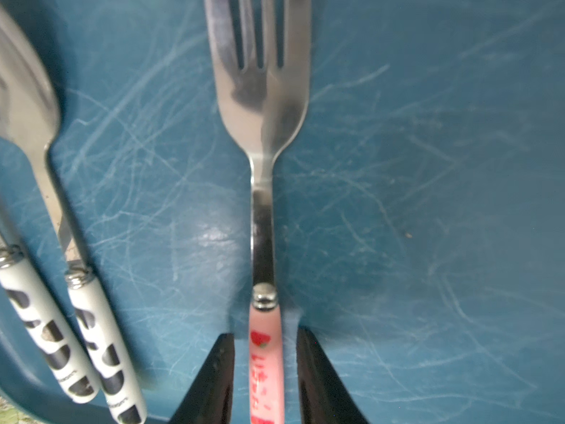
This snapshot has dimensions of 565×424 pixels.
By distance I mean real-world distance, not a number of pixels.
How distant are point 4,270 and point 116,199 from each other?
0.06 m

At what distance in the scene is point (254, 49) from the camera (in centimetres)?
6.2

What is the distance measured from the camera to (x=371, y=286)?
9.0 centimetres

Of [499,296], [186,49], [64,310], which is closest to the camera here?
[186,49]

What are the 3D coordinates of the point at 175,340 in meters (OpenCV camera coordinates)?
(-0.051, 0.057, 0.111)

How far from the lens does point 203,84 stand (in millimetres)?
66

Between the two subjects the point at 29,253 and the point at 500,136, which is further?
the point at 29,253

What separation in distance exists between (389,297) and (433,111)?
59mm

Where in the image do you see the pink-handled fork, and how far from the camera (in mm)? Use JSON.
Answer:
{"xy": [263, 109], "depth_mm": 67}

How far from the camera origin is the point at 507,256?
82 mm

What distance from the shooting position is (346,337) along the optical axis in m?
0.10

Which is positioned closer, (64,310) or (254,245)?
(254,245)

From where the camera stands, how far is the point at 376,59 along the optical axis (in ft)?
0.20

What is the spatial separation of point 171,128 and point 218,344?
6.9 cm

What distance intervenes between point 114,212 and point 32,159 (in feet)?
0.10

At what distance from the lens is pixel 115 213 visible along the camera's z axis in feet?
0.28

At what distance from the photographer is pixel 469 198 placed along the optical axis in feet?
0.25

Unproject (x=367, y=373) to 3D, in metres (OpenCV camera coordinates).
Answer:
(0.037, 0.065, 0.109)
